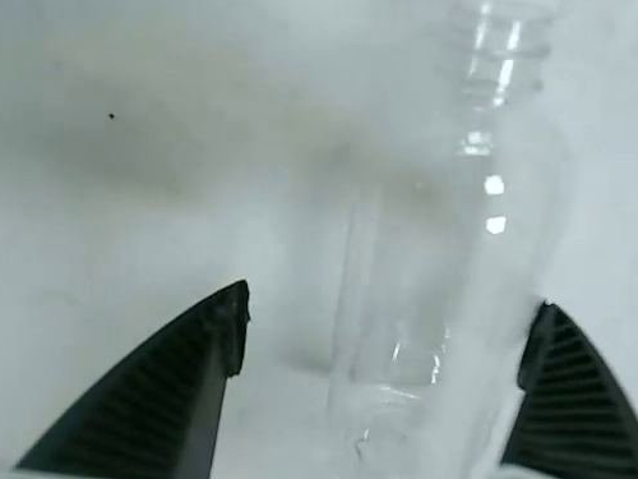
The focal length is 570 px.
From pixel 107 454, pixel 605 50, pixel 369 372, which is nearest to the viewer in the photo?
pixel 107 454

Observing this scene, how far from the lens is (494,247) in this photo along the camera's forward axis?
145 mm

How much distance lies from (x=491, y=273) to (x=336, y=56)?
0.220 feet

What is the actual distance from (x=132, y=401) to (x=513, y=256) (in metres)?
0.097

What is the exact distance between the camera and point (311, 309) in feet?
0.514

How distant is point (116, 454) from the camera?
84mm

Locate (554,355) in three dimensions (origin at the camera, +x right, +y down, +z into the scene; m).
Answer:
(0.044, 0.022, 0.110)

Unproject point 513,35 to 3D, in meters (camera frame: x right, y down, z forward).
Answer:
(0.041, -0.043, 0.122)

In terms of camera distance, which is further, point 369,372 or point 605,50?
point 369,372

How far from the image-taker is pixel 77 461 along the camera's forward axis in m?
0.081

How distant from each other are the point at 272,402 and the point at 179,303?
0.140ft

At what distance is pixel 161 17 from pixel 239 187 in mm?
42

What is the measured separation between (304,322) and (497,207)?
0.059 m

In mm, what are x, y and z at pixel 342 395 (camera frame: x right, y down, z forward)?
(7, 46, 170)

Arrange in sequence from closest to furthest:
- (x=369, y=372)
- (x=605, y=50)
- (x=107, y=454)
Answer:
(x=107, y=454) < (x=605, y=50) < (x=369, y=372)

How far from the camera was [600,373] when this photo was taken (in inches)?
4.09

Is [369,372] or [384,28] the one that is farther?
[369,372]

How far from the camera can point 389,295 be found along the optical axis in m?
0.153

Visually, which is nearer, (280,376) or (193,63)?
(193,63)

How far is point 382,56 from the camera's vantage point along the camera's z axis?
4.98 inches

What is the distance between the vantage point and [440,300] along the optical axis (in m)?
0.153

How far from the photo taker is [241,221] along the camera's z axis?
146 mm

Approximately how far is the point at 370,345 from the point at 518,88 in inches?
3.02
